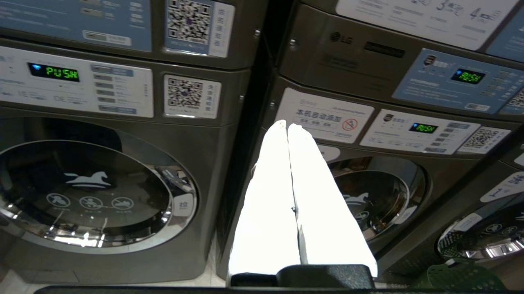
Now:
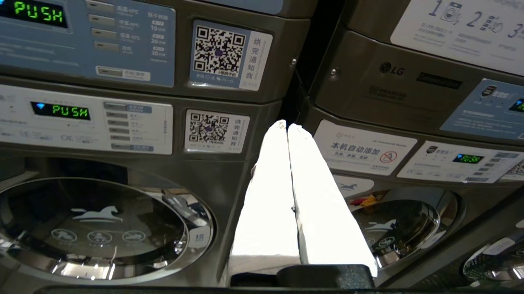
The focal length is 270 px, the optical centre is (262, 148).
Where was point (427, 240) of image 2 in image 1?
[400, 215]
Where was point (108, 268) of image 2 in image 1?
[98, 237]
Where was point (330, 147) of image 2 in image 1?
[295, 114]
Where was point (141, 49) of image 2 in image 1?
[121, 16]
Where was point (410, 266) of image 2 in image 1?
[389, 244]
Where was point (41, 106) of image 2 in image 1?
[37, 67]
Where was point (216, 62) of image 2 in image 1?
[187, 30]
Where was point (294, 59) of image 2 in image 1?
[257, 30]
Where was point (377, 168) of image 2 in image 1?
[341, 135]
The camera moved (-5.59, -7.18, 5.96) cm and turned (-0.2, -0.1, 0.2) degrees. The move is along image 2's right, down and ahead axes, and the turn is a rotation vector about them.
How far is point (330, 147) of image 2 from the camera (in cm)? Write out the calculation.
Same point in image 1: (295, 114)
Lens distortion: small
With the camera's turn undone = (295, 114) rotated by (0.2, 0.1, -0.2) degrees = (295, 113)
Parallax in x = 295 - 330 = -35 px
Pixels from centre = 295 - 262 = 33 px
Depth = (focal length * move right - pixels from centre * move ahead) / parallax = (270 * (-5.59) - 33 * 5.96) / (-35) = (-1509.3 - 196.68) / (-35) = -1705.98 / (-35) = 48.7 cm
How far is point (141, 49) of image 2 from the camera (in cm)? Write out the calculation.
Same point in image 1: (121, 16)
Lens distortion: small
With the camera's turn undone = (121, 16) rotated by (0.2, 0.1, -0.2) degrees = (121, 15)
Parallax in y = 15 - 49 = -34 px
Pixels from centre = 15 - 148 = -133 px
Depth = (focal length * move down - pixels from centre * move ahead) / parallax = (270 * (-7.18) - (-133) * 5.96) / (-34) = (-1938.6 - (-792.68)) / (-34) = -1145.92 / (-34) = 33.7 cm
